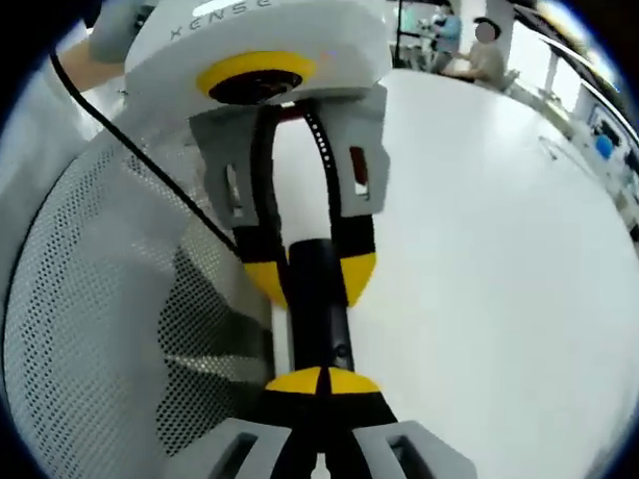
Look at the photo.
The point at (219, 129) — depth (cm)? Number only. -> 8.7
In terms of distance from the camera, does the point at (218, 142) exceed the point at (158, 254)? True or false? -> False
Estimate the distance between the camera and the point at (434, 215). Answer in cm. Number only. -> 18.7
Find the depth of the point at (230, 124). Answer in cm. Number only. -> 8.7
Depth estimate for the point at (487, 127), please. Answer in cm. Number only. -> 30.2
